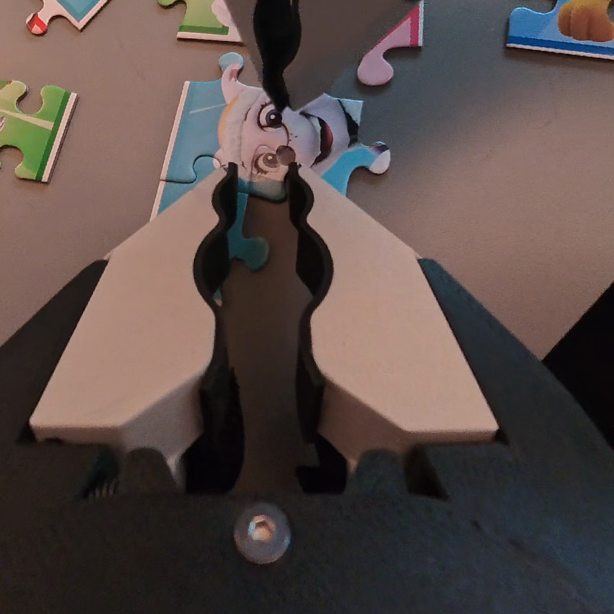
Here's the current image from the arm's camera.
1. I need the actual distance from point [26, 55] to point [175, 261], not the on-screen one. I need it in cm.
Looks like 14.1 centimetres.
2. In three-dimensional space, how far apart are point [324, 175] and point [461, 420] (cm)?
Around 9.9 centimetres.
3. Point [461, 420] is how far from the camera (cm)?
Estimated at 7.1 centimetres.
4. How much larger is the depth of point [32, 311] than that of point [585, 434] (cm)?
Around 8.4 centimetres, I think.
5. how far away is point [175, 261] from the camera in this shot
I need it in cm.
It's 9.2 centimetres away.
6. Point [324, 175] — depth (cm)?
Roughly 14.7 centimetres from the viewpoint.
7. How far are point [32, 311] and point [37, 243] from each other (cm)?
roughly 2.4 centimetres
